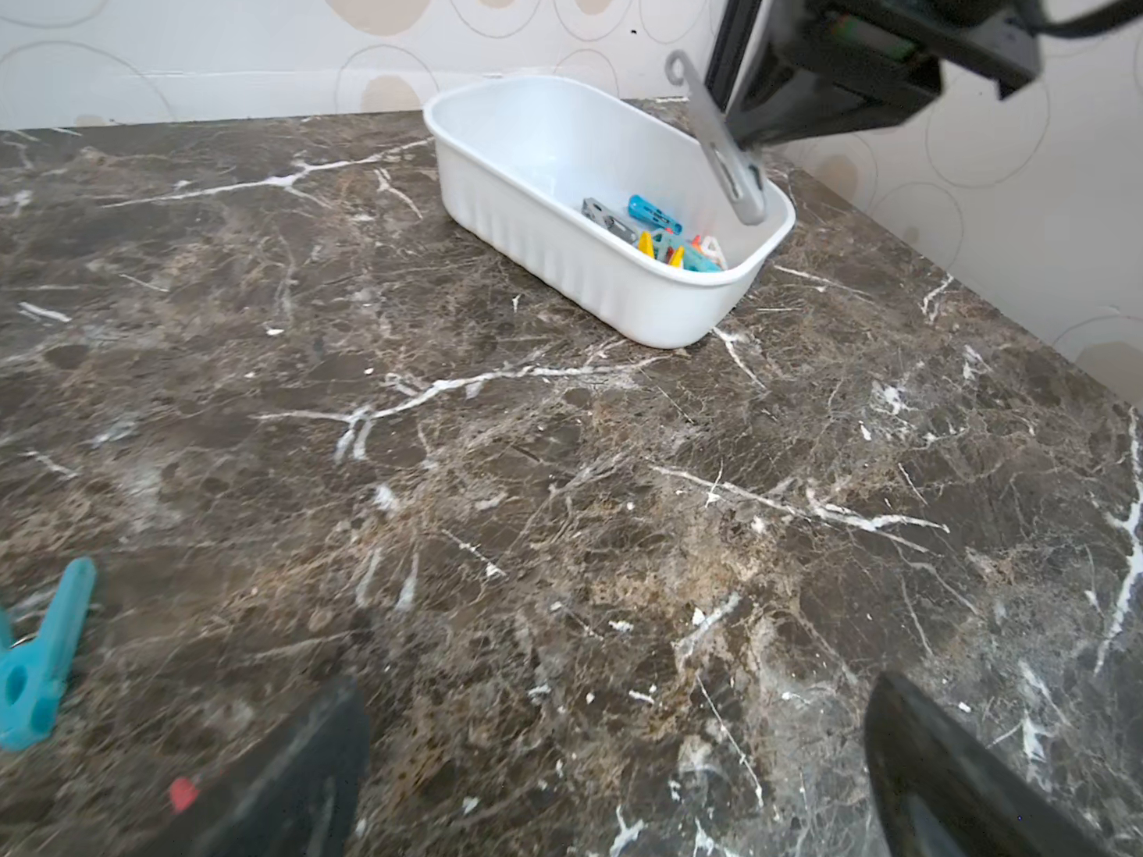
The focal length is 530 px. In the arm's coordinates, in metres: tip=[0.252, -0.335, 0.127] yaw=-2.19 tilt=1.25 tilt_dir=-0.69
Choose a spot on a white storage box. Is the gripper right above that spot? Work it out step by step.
White storage box: at (544, 144)
Where the gripper would land: (537, 820)
Gap right in the image: about -0.040 m
Gap up in the image: about 0.436 m
Image right, in the arm's axes = (cos(yaw), sin(yaw)) = (cos(-2.19), sin(-2.19)) = (-0.580, -0.814)
Image up, in the arm's axes = (-sin(yaw), cos(yaw)) = (0.814, -0.580)
Move = gap right * image right + gap up * image up = -0.040 * (-0.580, -0.814) + 0.436 * (0.814, -0.580) = (0.378, -0.220) m
Target = tip + move = (0.252, -0.335) + (0.378, -0.220) = (0.630, -0.555) m
Distance to move = sqrt(0.378^2 + (-0.220)^2) = 0.437 m
Lined up (within 0.02 m)? 0.437 >= 0.02, so no
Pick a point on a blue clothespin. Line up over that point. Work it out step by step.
Blue clothespin: at (23, 673)
Where the gripper would land: (537, 820)
Gap right in the image: about -0.169 m
Gap up in the image: about 0.030 m
Image right, in the arm's axes = (cos(yaw), sin(yaw)) = (cos(-2.19), sin(-2.19)) = (-0.580, -0.814)
Image up, in the arm's axes = (-sin(yaw), cos(yaw)) = (0.814, -0.580)
Move = gap right * image right + gap up * image up = -0.169 * (-0.580, -0.814) + 0.030 * (0.814, -0.580) = (0.122, 0.120) m
Target = tip + move = (0.252, -0.335) + (0.122, 0.120) = (0.374, -0.215) m
Distance to move = sqrt(0.122^2 + 0.120^2) = 0.171 m
Lined up already (within 0.02 m)? 0.171 >= 0.02, so no
